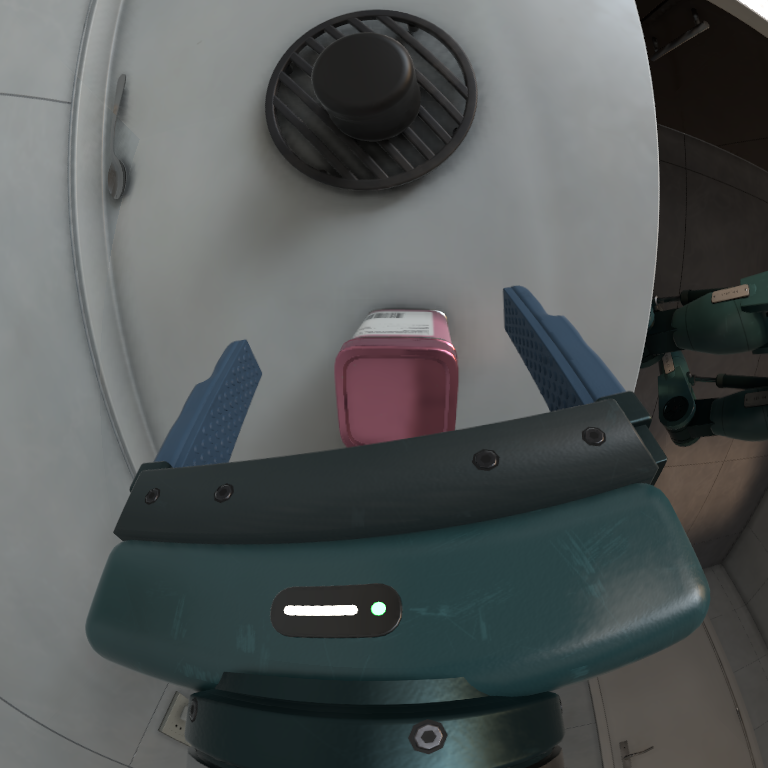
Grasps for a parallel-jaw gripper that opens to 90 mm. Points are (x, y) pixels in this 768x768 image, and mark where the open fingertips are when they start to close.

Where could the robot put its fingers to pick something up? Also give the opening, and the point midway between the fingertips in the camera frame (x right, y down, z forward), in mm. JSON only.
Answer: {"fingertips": [[307, 85], [425, 66]], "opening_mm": 87, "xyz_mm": [-13, -223, 192]}

